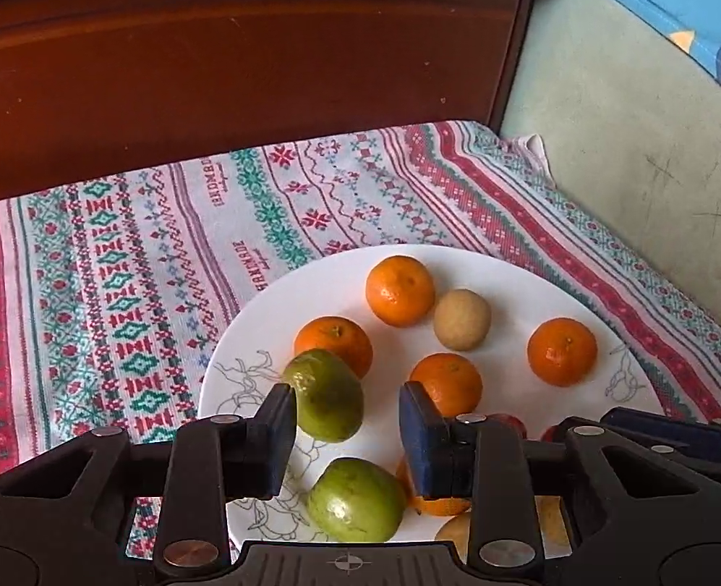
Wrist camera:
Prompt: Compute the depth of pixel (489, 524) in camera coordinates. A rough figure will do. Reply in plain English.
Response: In this image, the depth of pixel (489, 524) is roughly 0.07 meters.

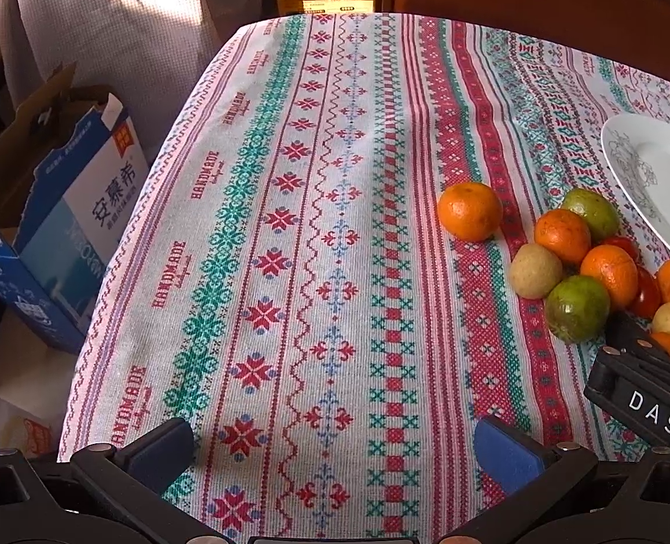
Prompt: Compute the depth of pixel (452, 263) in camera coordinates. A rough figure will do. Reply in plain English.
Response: In this image, the depth of pixel (452, 263) is roughly 0.21 meters.

